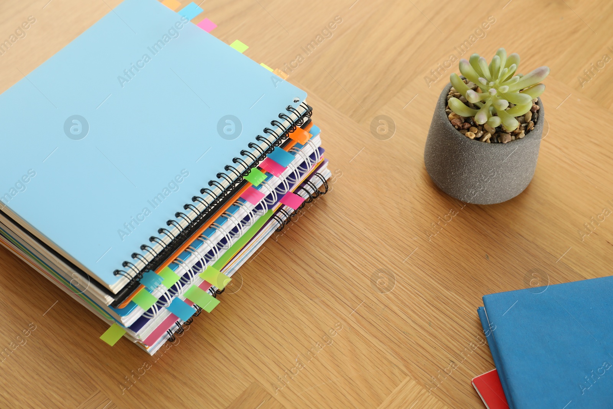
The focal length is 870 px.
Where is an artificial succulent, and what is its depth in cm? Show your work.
Position in the image: (496, 89)
Edge pixels: (449, 100), (544, 85)
Size in pixels = √((544 − 449)² + (100 − 85)²) = 96 px
True size ≈ 7.0 cm
Distance = focal length × true size / size in pixels = 870 × 7.0 / 96 = 63.4 cm
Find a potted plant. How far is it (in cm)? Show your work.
Position in the image: (486, 130)
Edge pixels: (465, 200), (509, 55)
Size in pixels = √((509 − 465)² + (200 − 55)²) = 152 px
True size ≈ 11.4 cm
Distance = focal length × true size / size in pixels = 870 × 11.4 / 152 = 65.2 cm
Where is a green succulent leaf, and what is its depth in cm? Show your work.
Position in the image: (531, 78)
Edge pixels: (509, 89), (548, 68)
Size in pixels = √((548 − 509)² + (89 − 68)²) = 44 px
True size ≈ 3.2 cm
Distance = focal length × true size / size in pixels = 870 × 3.2 / 44 = 63.3 cm
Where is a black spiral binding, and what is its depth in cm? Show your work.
Position in the image: (208, 203)
Edge pixels: (111, 304), (308, 104)
Size in pixels = √((308 − 111)² + (304 − 104)²) = 281 px
True size ≈ 20.0 cm
Distance = focal length × true size / size in pixels = 870 × 20.0 / 281 = 61.9 cm
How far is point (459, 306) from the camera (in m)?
0.666
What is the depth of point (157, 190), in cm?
61.4
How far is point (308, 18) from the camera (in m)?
0.802
